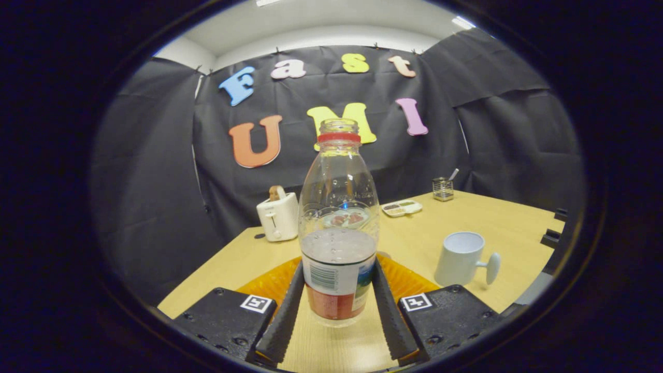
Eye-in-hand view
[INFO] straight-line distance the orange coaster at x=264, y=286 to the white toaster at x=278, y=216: 507 millimeters
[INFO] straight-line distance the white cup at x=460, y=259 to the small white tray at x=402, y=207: 530 millimeters
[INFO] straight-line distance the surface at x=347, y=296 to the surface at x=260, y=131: 956 millimeters
